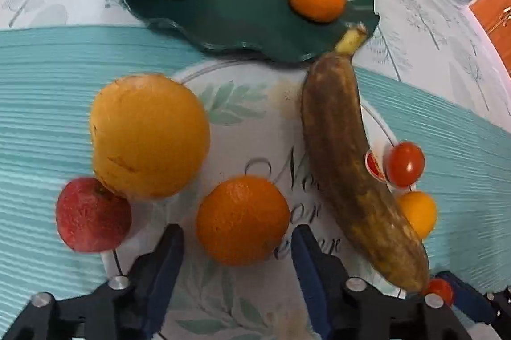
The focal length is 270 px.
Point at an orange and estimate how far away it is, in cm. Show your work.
Pixel: (244, 217)
Edge pixels: (209, 254), (276, 187)
Span in pixels = √((276 - 209)² + (254 - 187)²) = 95 px
Physical span ≈ 3.8 cm
Depth = focal length · physical span / span in pixels = 270 · 3.8 / 95 = 10.8 cm
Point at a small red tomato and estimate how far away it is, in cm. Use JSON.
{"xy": [405, 159], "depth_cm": 14.7}
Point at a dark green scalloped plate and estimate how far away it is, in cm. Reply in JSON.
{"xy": [239, 8], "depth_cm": 18.0}
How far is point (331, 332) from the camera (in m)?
0.063
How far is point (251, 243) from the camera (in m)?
0.104
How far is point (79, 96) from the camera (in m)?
0.138
